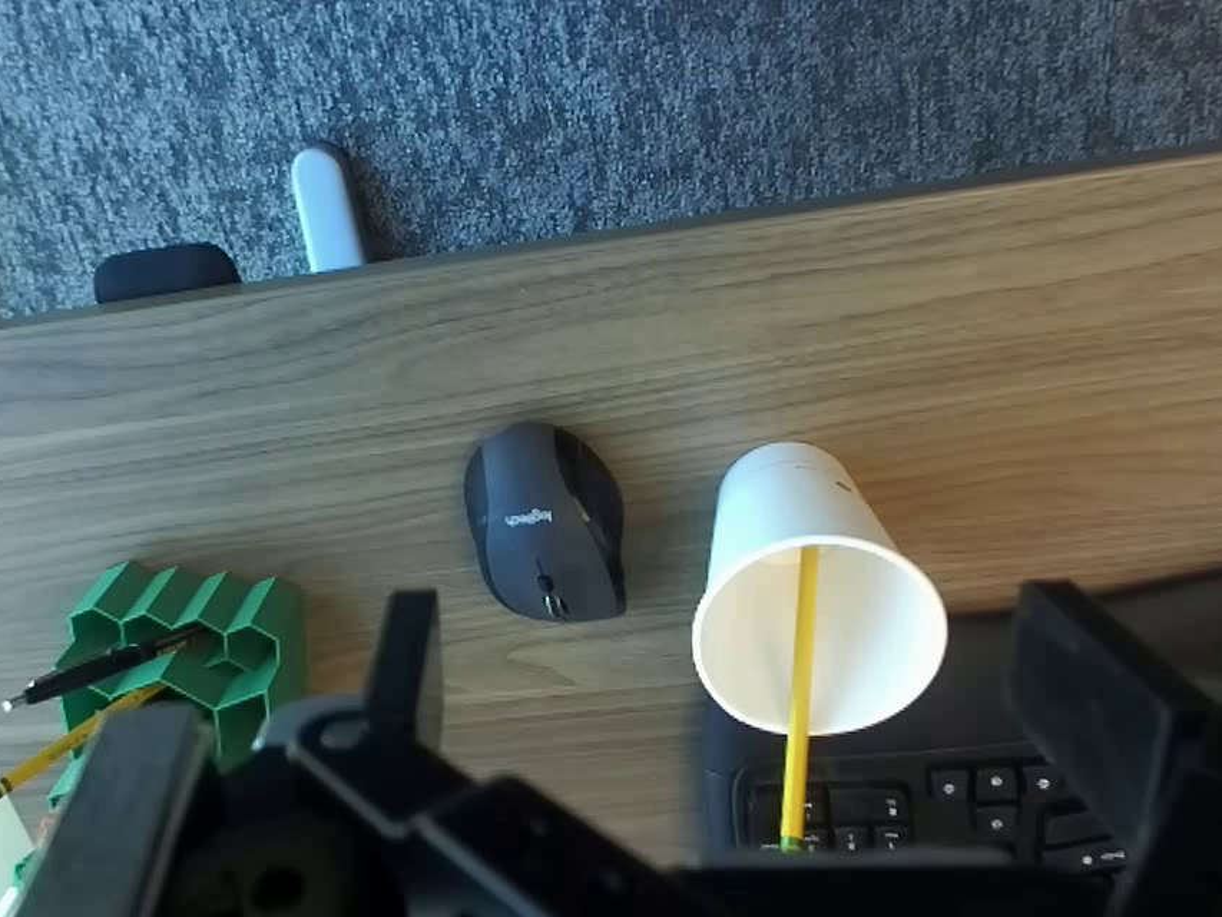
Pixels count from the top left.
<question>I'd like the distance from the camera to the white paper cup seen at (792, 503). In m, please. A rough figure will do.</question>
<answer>about 0.41 meters</answer>
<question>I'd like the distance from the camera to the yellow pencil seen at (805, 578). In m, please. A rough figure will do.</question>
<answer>about 0.43 meters</answer>
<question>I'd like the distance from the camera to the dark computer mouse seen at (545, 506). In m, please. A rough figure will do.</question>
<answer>about 0.45 meters</answer>
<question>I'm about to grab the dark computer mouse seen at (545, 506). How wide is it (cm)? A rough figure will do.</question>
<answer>about 7 centimeters</answer>
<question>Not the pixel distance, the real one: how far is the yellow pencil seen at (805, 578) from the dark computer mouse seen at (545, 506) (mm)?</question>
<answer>about 113 millimeters</answer>
